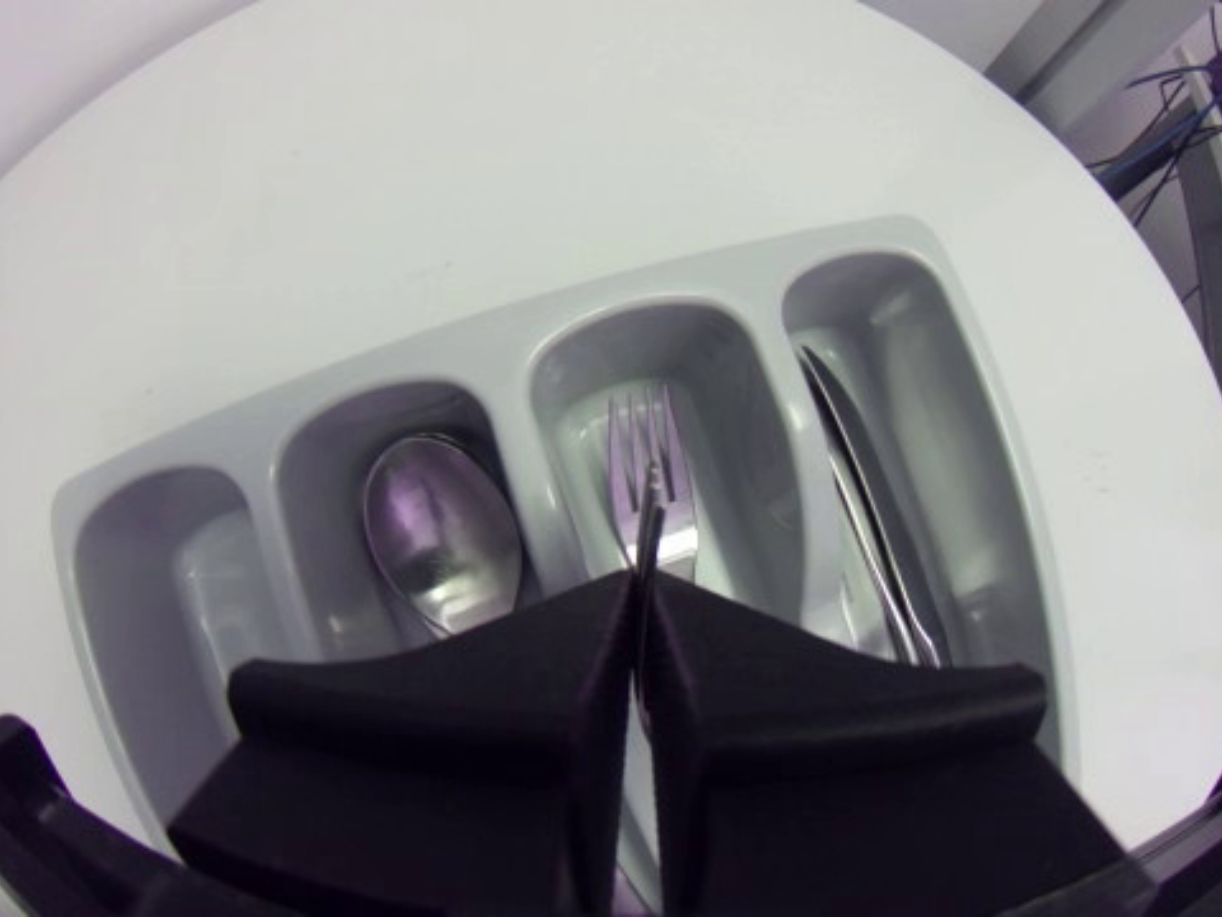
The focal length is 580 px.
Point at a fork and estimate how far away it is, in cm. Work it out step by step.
Location: (645, 434)
Edges: (609, 493), (691, 479)
Size in pixels = sqrt((691 - 609)^2 + (493 - 479)^2) = 83 px
Physical size ≈ 2.5 cm
Depth = focal length * physical size / size in pixels = 580 * 2.5 / 83 = 17.5 cm
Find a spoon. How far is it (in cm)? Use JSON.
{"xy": [441, 523], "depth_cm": 14.7}
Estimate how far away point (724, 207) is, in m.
0.212
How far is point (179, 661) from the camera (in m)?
0.135
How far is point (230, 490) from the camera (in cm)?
12.1
